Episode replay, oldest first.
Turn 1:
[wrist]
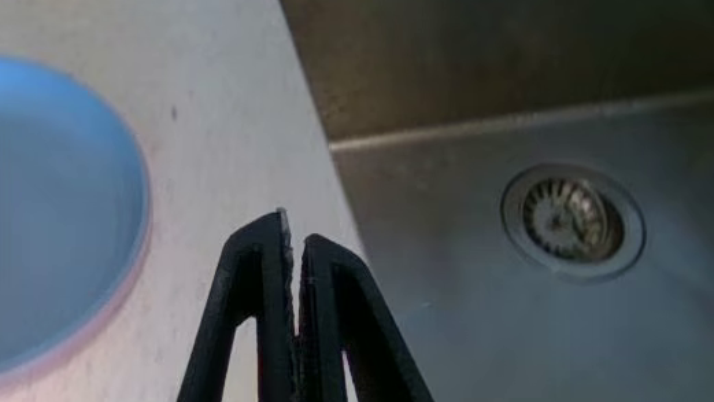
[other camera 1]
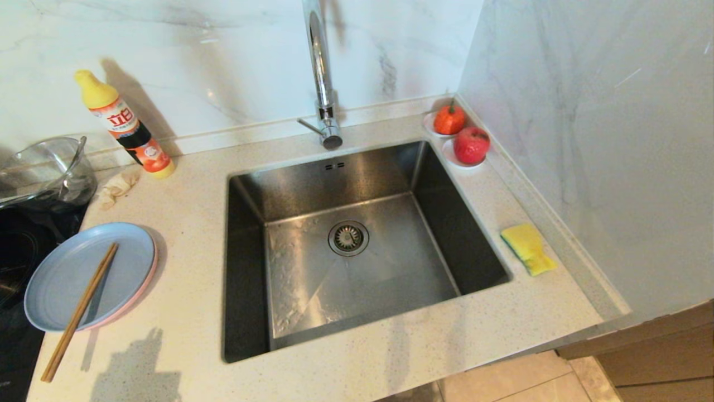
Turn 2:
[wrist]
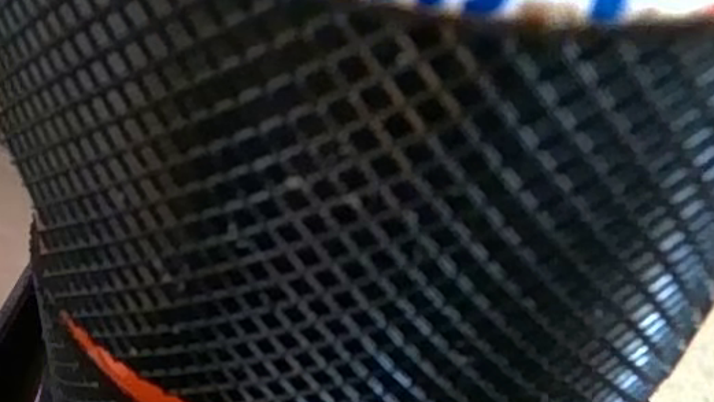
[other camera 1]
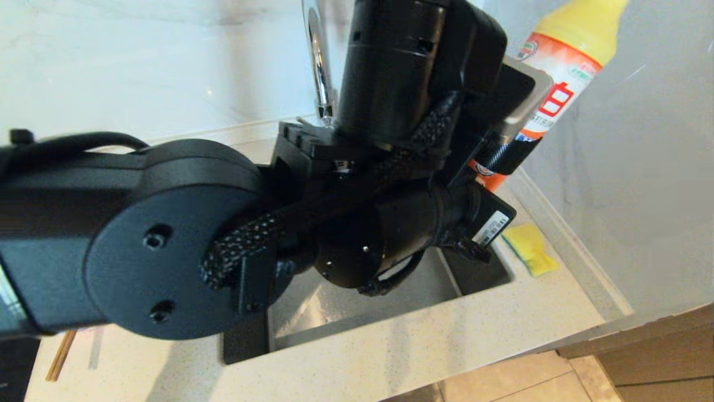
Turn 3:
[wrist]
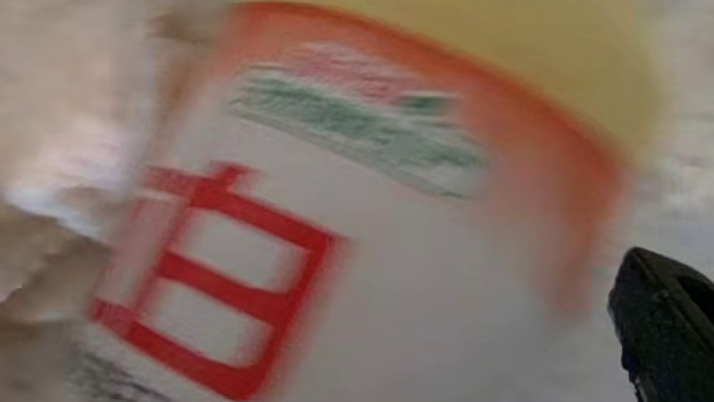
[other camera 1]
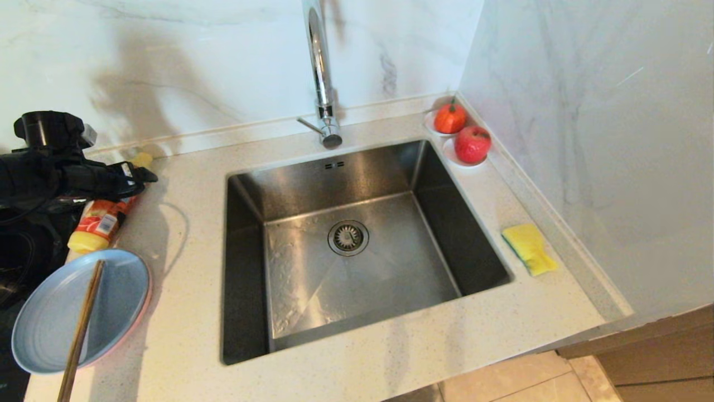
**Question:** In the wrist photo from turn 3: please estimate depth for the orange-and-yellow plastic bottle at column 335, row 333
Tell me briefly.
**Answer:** 89 millimeters.

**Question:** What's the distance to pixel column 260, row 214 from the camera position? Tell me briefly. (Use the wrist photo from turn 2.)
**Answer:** Pixel column 260, row 214 sits about 60 millimeters away.

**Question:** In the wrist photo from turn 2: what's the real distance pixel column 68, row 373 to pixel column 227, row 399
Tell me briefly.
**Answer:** Roughly 18 millimeters.

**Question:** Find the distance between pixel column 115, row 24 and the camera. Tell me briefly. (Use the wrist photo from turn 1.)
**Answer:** The depth is 549 millimeters.

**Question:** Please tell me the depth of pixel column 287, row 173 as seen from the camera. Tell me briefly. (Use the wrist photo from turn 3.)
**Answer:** Its depth is about 91 millimeters.

